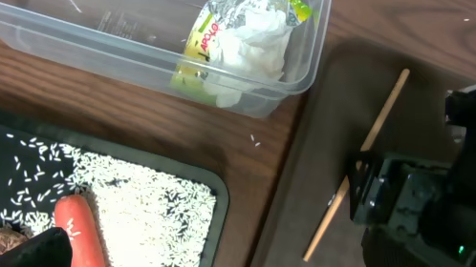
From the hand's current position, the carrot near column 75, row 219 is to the left.
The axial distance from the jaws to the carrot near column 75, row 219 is 127 mm.
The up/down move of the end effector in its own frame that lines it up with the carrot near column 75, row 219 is 105 mm down.
